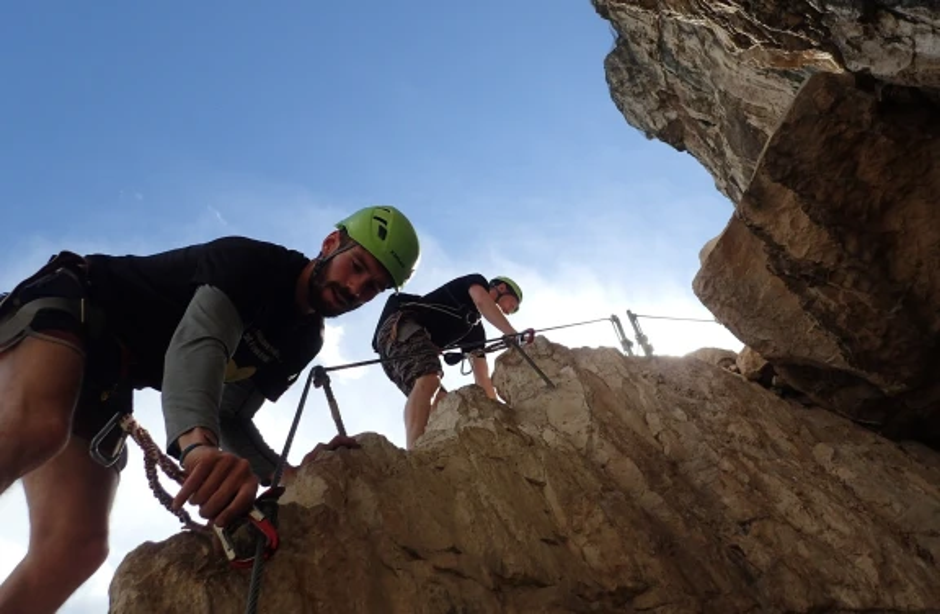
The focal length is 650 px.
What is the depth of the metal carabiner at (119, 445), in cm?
276.4
